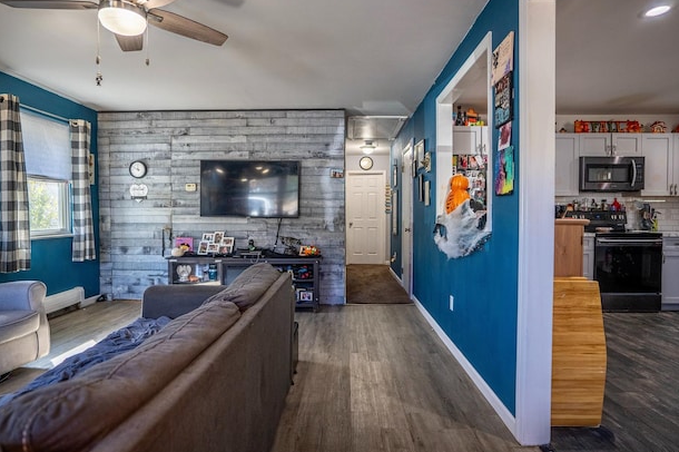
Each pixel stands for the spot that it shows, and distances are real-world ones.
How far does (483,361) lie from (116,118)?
5.11m

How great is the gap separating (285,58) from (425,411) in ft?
9.59

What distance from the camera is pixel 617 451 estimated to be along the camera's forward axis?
1718 millimetres

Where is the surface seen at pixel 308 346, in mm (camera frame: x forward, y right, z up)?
(3021, -276, -1083)

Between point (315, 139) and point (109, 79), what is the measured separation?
2.30 metres

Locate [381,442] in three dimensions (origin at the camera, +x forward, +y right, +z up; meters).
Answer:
(1.77, 0.22, -1.13)

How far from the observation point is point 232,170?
4.35m

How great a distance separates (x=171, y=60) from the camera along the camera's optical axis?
3.02 m

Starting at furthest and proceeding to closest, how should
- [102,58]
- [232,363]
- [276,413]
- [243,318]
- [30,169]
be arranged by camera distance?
[30,169], [102,58], [276,413], [243,318], [232,363]

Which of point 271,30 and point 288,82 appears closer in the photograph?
point 271,30

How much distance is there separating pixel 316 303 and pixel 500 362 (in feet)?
8.04

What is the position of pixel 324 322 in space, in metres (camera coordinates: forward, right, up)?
(3.73, -0.17, -1.06)

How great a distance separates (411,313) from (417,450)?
7.97 feet

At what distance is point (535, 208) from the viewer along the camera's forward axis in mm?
1720

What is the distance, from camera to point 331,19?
2.36 metres

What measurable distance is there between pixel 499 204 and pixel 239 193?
324cm

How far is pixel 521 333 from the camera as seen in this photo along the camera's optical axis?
1757 millimetres

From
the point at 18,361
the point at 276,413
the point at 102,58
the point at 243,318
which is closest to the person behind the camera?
the point at 243,318

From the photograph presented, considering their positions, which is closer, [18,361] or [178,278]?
[18,361]

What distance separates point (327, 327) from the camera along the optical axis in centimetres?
354

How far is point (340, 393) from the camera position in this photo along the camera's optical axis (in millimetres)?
2227

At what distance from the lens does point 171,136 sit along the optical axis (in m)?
4.44

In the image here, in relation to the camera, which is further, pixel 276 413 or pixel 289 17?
pixel 289 17
